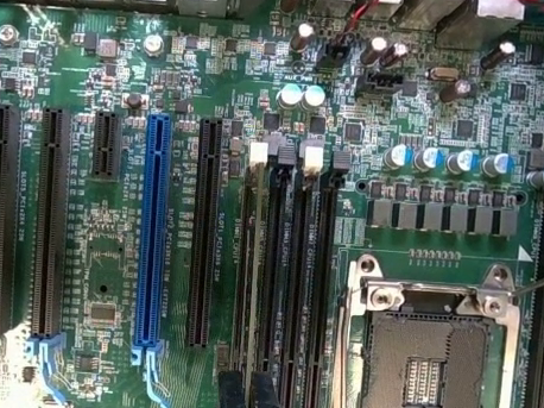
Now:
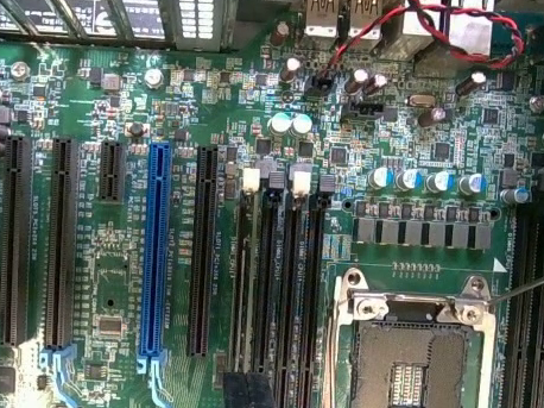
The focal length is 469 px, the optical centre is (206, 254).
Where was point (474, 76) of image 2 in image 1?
[502, 47]
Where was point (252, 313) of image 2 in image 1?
[256, 302]
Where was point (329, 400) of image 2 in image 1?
[339, 396]
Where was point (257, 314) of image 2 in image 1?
[262, 303]
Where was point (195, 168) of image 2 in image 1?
[197, 143]
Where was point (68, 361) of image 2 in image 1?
[56, 351]
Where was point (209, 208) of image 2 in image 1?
[212, 187]
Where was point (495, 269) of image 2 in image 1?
[520, 258]
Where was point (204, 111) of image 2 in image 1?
[208, 82]
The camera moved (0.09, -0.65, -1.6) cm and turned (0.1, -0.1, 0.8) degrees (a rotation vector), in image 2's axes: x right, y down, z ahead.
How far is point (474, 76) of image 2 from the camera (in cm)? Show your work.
Match in image 1: (502, 47)
Lens distortion: small
Without the rotation = (502, 47) rotated by (-0.1, 0.1, -0.8) degrees = (500, 44)
Parallax in y = 44 - 76 = -32 px
Pixels from centre = 44 - 254 = -210 px
Depth = (focal length · move down - pixels from centre · move ahead) / parallax = (469 · (-0.65) - (-210) · (-1.6)) / (-32) = (-304.85 - 336) / (-32) = -640.85 / (-32) = 20.0 cm
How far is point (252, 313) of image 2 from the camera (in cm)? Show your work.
Match in image 1: (256, 302)
Lens distortion: small
Without the rotation = (256, 302) rotated by (-0.1, 0.1, -0.8) degrees = (258, 302)
Parallax in y = 302 - 313 = -11 px
Pixels from centre = 302 - 254 = 48 px
Depth = (focal length · move down - pixels from centre · move ahead) / parallax = (469 · (-0.65) - 48 · (-1.6)) / (-11) = (-304.85 - (-76.8)) / (-11) = -228.05 / (-11) = 20.7 cm
